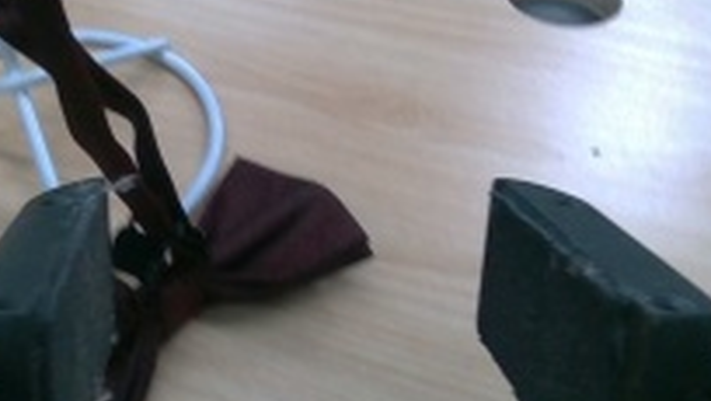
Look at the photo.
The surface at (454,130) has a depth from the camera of 28.0 centimeters.
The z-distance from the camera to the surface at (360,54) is 30.6 centimeters.
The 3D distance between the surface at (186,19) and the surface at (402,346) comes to 17.6 centimeters.
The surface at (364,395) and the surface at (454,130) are 11.1 centimeters apart.
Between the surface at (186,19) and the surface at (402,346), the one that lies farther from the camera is the surface at (186,19).
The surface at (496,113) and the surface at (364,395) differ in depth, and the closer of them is the surface at (364,395).
